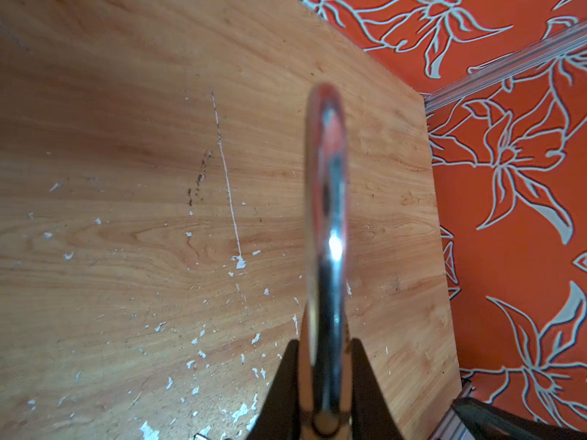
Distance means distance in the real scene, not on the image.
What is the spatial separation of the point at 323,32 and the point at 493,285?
660 mm

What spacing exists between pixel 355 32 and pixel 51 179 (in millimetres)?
504

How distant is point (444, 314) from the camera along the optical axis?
554mm

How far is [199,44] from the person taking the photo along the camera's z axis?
27.1 cm

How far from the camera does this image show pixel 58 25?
0.207 meters

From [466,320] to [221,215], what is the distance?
69.5 centimetres

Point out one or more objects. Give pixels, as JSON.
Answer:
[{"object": "shackle", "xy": [326, 228]}]

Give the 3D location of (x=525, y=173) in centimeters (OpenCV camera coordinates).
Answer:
(54.7, -10.1, 51.7)

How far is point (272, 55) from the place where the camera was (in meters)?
0.329

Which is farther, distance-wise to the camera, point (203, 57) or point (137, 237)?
point (203, 57)

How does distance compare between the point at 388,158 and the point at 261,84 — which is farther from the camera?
the point at 388,158

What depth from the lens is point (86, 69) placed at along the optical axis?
214 mm

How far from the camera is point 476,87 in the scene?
589mm

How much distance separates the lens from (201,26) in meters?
0.275

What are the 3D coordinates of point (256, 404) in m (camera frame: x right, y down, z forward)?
(-0.036, 0.178, 0.267)

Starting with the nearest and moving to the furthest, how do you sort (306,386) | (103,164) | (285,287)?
(306,386) < (103,164) < (285,287)

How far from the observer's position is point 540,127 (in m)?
0.493

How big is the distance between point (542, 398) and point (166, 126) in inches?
33.55
